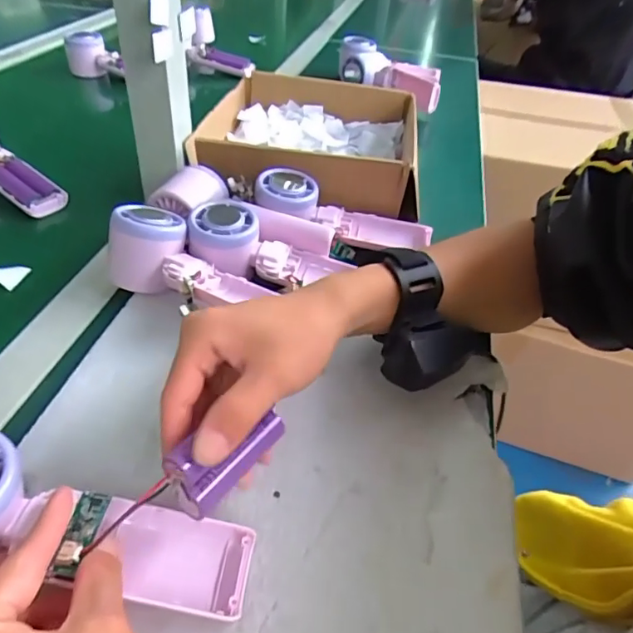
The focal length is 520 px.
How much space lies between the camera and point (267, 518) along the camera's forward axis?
28.2 cm

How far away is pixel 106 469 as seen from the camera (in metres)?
0.299

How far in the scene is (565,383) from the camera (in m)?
1.086

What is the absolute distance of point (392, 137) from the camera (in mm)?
602

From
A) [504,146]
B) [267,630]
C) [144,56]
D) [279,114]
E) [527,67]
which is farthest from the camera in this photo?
[527,67]

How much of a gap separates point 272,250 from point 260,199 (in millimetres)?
49

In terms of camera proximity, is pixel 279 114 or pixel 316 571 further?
pixel 279 114

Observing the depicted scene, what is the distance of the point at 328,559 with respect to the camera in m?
0.272

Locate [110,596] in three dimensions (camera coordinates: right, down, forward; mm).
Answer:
(-80, 108, 203)

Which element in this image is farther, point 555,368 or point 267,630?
point 555,368

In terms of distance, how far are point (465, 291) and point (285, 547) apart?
202mm

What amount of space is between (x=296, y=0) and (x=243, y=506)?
174.1 cm

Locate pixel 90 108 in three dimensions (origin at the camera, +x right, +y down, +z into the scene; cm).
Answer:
(-35.3, -32.5, 78.5)

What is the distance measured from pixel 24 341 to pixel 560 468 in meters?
1.147

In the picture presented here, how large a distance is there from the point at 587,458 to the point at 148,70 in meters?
1.158

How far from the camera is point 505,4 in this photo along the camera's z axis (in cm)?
135.6

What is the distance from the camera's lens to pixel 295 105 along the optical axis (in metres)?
0.608

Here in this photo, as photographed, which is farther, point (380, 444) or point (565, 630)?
point (565, 630)

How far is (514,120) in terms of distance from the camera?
947 mm

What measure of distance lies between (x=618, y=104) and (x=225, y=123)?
3.026 ft

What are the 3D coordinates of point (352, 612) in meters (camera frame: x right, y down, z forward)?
(0.017, 0.142, 0.255)

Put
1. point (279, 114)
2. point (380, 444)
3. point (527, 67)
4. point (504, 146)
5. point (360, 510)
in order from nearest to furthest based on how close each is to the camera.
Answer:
point (360, 510) < point (380, 444) < point (279, 114) < point (504, 146) < point (527, 67)

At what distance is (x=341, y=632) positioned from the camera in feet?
0.814
